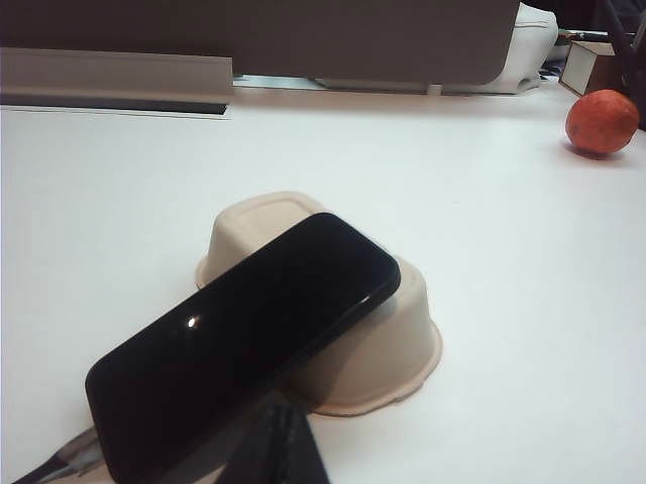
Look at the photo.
Question: What's the range from the camera to the upturned beige bowl at x=393, y=342? Round it. Don't use digits.
Answer: Twenty-five centimetres.

Question: What's the range from the camera to the silvery plug at x=76, y=457? Round it. Don't use digits.
Answer: Twenty-one centimetres.

Question: What's the range from the camera to the phone at x=242, y=342? Round it. Don't use digits.
Answer: Twenty-two centimetres.

Question: What's the range from the camera to the red fruit at x=601, y=122? Round it. Don't use digits.
Answer: Fifty-three centimetres.

Question: What's the range from the camera to point x=427, y=325? Round it. Don't use digits.
Answer: Twenty-eight centimetres.

Question: What's the range from the camera to point x=280, y=334? Round it. Don't use digits.
Answer: Twenty-two centimetres.

Question: Taking depth into account, what's the distance between the upturned beige bowl at x=393, y=342 and the phone at x=242, y=342? Round it. Don't use digits.
Answer: Eight centimetres.

Question: Measure the silvery plug at x=76, y=457 to the red fruit at x=601, y=122, straight line. Round it. Don't use digits.
Answer: Fifty-nine centimetres.

